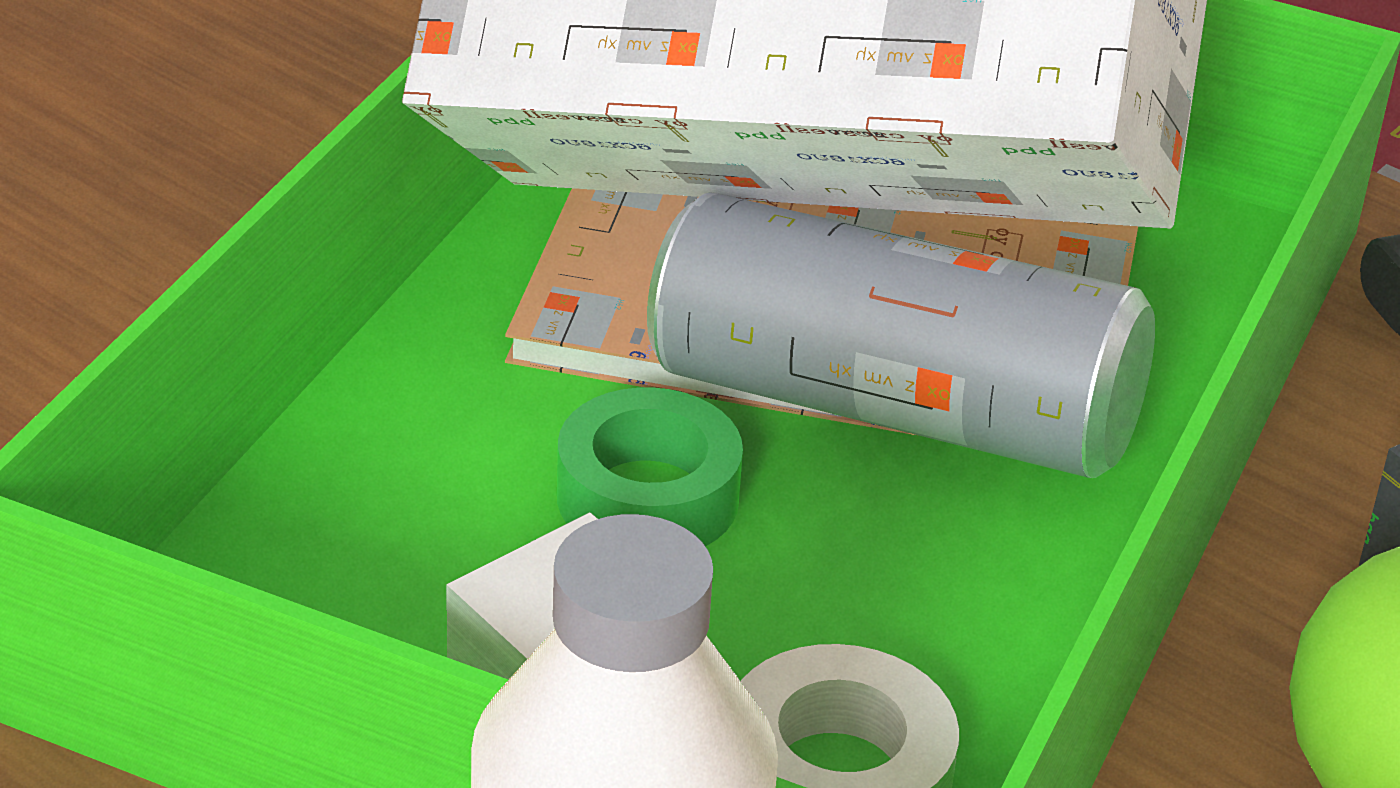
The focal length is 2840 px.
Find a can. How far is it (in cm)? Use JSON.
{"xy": [902, 333], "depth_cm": 76.5}
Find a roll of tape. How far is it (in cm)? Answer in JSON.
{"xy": [860, 709], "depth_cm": 72.1}
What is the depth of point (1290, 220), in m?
0.919
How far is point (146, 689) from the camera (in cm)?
68.7
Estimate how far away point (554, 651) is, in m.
0.545
